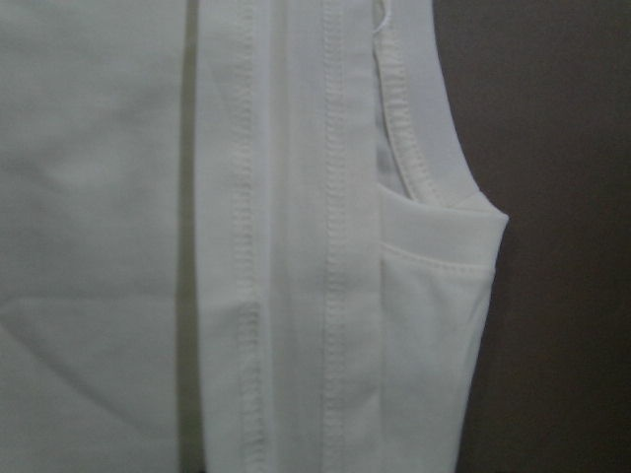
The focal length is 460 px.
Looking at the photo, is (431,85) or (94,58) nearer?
(94,58)

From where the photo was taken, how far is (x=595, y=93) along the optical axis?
0.660 ft

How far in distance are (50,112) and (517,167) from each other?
17.5 cm

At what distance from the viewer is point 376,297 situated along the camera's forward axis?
0.162 m

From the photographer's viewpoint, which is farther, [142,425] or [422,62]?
[422,62]

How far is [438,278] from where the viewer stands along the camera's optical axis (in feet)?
0.545

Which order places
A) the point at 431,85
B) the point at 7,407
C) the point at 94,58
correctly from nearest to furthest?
1. the point at 7,407
2. the point at 94,58
3. the point at 431,85

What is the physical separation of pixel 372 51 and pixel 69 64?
0.109 meters

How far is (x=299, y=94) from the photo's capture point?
0.169 metres

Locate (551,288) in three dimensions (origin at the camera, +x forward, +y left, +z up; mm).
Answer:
(180, -93, -21)

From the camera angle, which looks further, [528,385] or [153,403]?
[528,385]

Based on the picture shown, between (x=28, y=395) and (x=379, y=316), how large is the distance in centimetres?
11.3

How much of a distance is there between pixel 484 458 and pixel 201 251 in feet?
0.406

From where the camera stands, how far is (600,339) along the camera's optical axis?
180 mm

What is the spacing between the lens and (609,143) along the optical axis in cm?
19.8

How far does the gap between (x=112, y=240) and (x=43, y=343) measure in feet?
0.122

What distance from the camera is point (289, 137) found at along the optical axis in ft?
0.543

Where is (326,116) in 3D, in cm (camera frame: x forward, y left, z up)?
(16.9, -0.4, 4.4)

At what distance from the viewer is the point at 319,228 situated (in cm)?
16.2

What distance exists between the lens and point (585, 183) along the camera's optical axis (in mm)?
192

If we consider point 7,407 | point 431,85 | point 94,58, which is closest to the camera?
point 7,407

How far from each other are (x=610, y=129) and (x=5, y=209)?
9.36 inches

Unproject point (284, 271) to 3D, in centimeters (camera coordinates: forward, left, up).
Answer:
(15.7, 1.1, -1.3)
